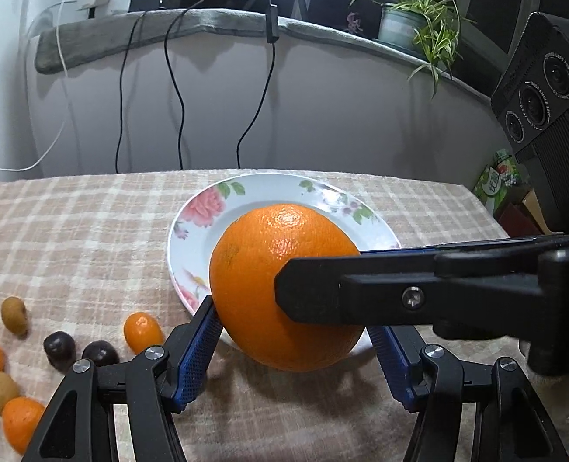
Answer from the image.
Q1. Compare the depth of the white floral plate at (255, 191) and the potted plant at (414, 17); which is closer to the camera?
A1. The white floral plate

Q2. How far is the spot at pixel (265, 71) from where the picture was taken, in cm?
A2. 38.5 centimeters

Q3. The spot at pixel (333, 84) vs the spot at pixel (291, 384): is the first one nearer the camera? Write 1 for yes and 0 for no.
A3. 0

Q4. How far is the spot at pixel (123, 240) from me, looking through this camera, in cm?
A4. 19.7 centimeters

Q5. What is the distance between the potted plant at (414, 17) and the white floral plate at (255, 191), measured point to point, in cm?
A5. 51.4 centimeters

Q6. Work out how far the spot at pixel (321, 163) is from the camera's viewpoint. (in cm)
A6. 53.8 centimeters

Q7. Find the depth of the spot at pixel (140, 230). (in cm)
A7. 20.9 centimeters

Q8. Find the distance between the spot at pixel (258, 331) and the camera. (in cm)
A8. 9.1 centimeters

